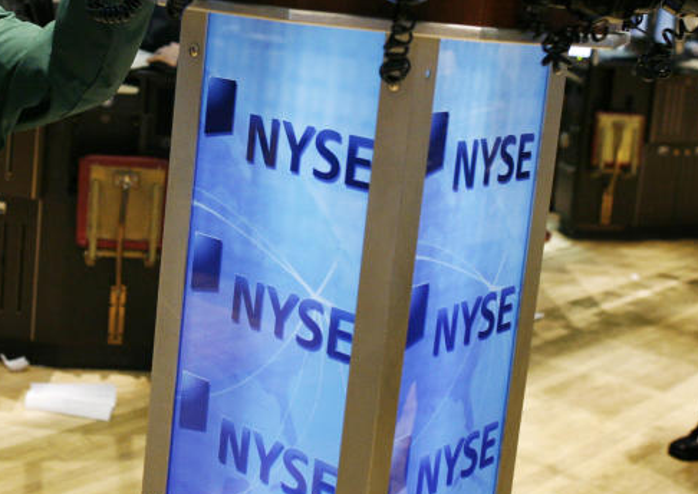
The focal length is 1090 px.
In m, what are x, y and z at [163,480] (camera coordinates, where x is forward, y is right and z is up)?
(1.68, -0.29, -0.36)

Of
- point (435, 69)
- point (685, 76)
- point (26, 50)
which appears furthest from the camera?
point (685, 76)

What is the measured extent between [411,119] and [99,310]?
316 centimetres

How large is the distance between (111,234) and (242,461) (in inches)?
103

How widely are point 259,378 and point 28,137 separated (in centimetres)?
274

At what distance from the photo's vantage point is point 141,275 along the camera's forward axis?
4301 millimetres

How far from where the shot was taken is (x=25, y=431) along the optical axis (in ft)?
12.2

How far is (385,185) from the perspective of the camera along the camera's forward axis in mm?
1383

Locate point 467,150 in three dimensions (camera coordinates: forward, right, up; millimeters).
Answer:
(1489, 159, 132)

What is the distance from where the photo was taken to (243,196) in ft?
5.04

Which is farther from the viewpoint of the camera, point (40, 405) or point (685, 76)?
point (685, 76)

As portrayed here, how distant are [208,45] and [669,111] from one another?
21.0ft

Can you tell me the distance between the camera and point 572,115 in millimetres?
7178

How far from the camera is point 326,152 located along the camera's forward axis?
145cm

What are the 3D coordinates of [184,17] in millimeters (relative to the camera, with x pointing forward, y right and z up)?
(1531, -236, 330)

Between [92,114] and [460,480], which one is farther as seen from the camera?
[92,114]

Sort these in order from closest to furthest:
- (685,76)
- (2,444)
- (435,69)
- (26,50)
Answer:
(435,69)
(26,50)
(2,444)
(685,76)

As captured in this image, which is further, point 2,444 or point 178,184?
point 2,444

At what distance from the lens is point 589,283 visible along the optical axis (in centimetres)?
649

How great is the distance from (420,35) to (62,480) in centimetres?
250

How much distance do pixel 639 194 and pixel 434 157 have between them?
6452 mm

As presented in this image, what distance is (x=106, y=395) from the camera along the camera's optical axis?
404cm

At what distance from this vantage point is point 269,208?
4.97ft
